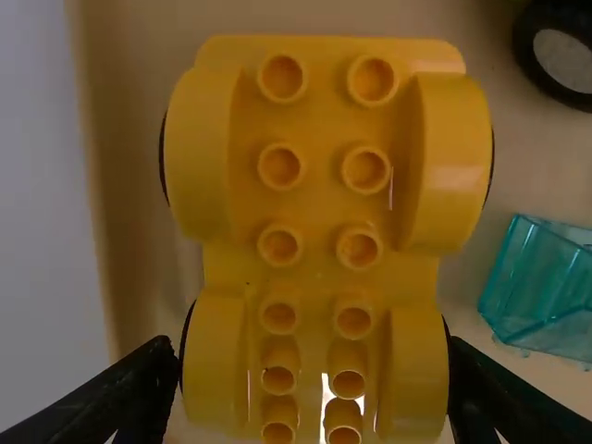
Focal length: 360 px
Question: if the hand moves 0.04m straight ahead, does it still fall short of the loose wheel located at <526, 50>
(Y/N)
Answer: N.

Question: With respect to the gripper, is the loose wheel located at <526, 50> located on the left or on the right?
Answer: right

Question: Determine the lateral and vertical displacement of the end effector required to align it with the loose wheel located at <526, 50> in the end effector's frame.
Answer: 0.048m to the right; 0.073m up.

